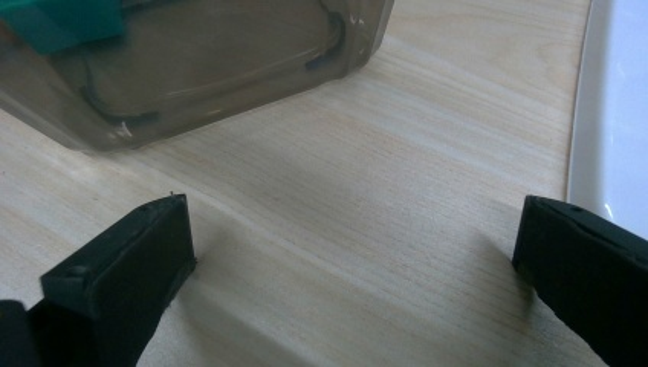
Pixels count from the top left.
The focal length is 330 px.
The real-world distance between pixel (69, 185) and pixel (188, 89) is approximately 5.3cm.
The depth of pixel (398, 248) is 10.0cm.
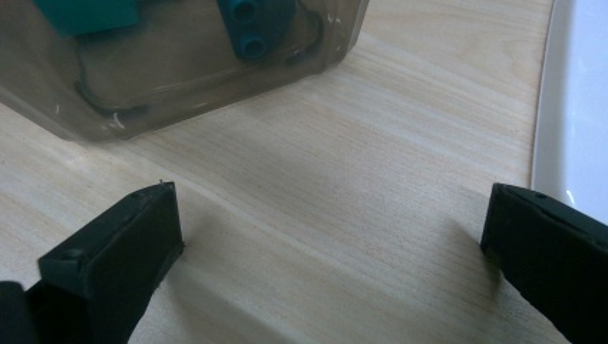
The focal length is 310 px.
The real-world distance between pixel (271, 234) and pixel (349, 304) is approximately 3.1cm.
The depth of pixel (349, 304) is 9.1cm.
